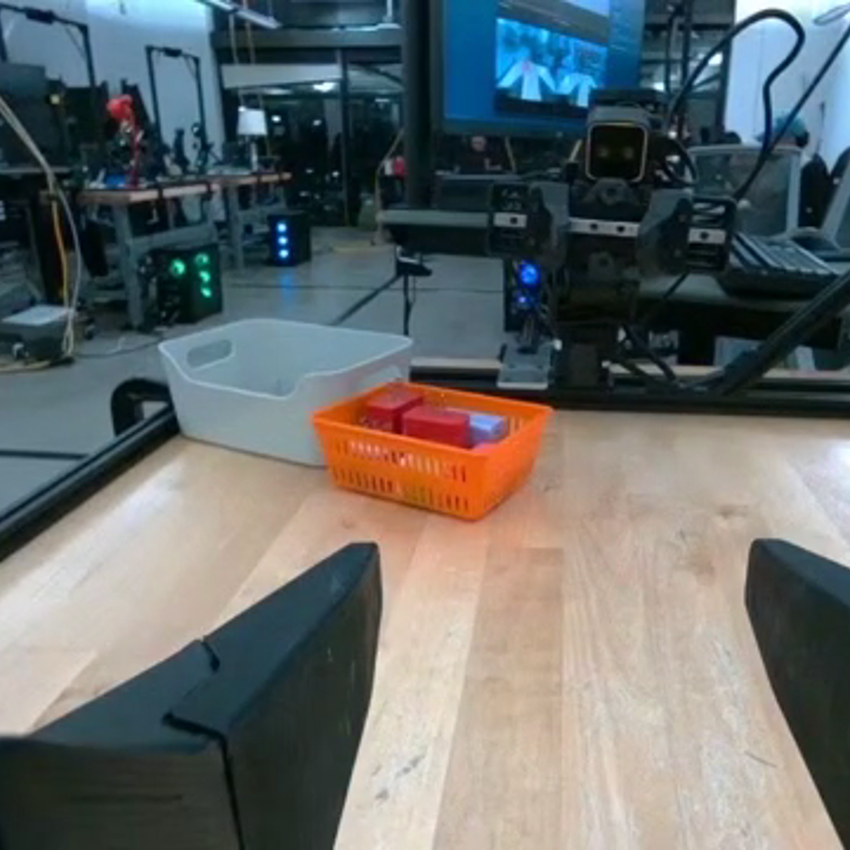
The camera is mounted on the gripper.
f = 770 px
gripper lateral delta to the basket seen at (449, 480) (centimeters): 3.9 left
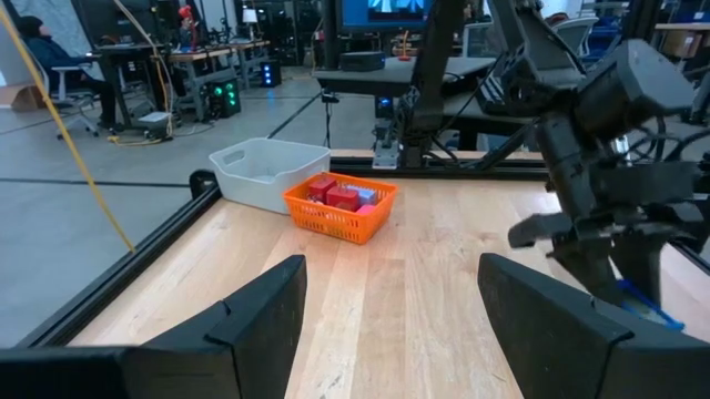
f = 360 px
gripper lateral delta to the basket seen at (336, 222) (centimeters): 4.2 left
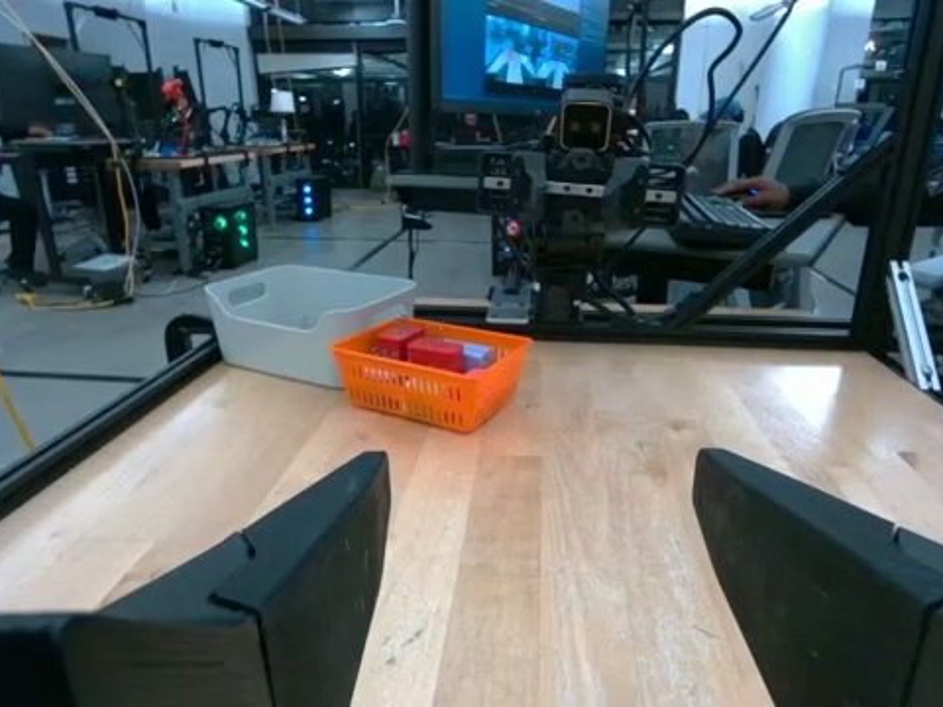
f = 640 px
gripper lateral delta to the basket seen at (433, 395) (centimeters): 5.1 left
